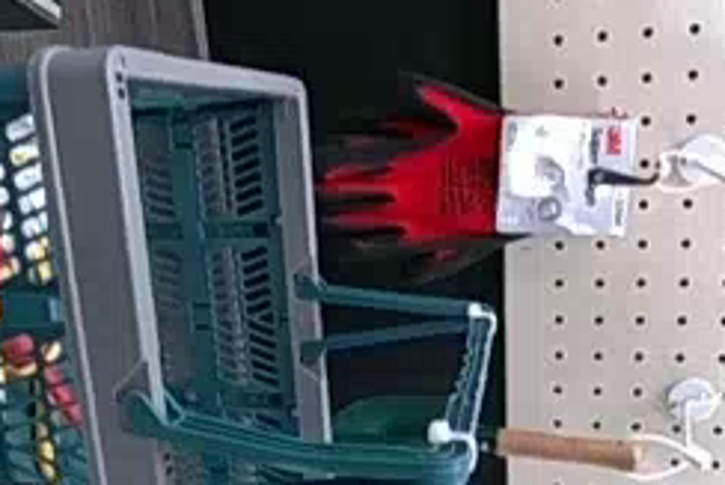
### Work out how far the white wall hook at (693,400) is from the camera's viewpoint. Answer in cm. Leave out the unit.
47.4

